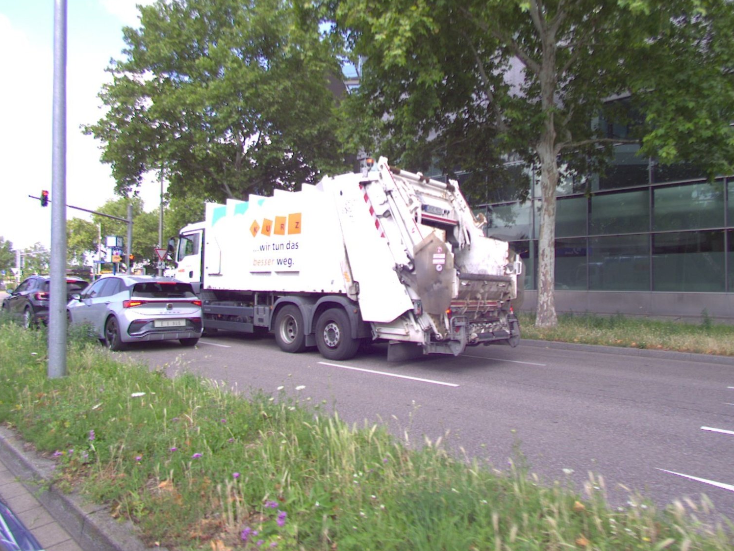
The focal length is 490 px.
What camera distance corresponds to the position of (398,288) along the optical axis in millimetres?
8325

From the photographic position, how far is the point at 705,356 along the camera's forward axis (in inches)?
389

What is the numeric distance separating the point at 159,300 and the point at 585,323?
7.25 m

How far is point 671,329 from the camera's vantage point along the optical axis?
42.7ft

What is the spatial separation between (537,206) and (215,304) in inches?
230

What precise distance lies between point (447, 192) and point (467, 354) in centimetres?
274

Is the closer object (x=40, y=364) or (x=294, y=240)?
(x=40, y=364)

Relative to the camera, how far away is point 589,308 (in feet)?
23.7

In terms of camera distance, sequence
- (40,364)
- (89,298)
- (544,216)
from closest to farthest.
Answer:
(40,364) < (544,216) < (89,298)

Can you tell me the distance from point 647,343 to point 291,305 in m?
8.62

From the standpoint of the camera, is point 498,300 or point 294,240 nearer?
point 498,300

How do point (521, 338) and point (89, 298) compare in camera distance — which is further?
point (89, 298)

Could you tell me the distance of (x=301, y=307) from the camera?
11246 mm

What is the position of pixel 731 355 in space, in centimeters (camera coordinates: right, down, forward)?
(739, 157, 968)

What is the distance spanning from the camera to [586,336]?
627 centimetres

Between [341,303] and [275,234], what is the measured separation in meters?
2.09

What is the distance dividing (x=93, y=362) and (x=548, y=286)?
20.0 ft

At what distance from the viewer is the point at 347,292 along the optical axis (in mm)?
9058

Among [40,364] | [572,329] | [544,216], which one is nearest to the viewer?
[40,364]

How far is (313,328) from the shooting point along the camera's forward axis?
35.0 ft

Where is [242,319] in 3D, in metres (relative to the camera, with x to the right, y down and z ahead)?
(-2.30, 0.79, 9.20)

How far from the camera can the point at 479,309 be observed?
7065 mm

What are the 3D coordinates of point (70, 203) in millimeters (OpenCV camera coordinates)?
(-15228, -3611, 25697)
